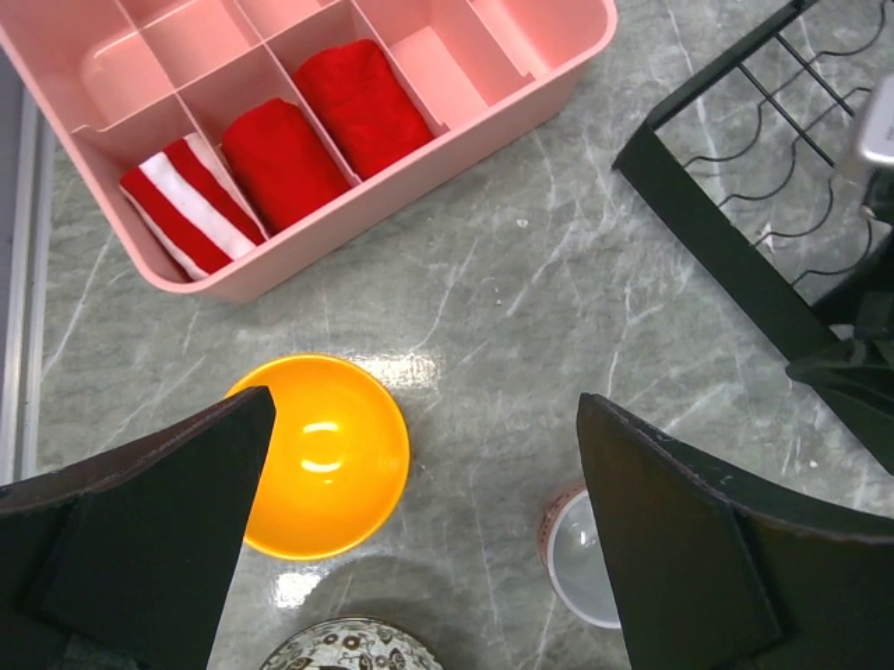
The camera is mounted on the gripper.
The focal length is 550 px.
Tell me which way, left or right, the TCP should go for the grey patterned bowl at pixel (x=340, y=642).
To reach the grey patterned bowl at pixel (x=340, y=642), the hand has to go left.
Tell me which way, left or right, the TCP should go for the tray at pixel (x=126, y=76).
To reach the tray at pixel (x=126, y=76), the hand has to go left.
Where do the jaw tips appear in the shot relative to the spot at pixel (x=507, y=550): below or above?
In the shot, the jaw tips are above the spot at pixel (x=507, y=550).
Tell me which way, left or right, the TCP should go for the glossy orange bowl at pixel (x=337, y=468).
To reach the glossy orange bowl at pixel (x=337, y=468), the hand has to go left.
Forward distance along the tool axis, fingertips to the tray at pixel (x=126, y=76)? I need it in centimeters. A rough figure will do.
In the pointing direction, the distance still to close between the jaws and the tray at pixel (x=126, y=76) is 30 centimeters.
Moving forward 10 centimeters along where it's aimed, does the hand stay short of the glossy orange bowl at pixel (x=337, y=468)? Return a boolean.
false
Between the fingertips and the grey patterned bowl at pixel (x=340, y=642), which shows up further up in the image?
The fingertips are further up in the image.
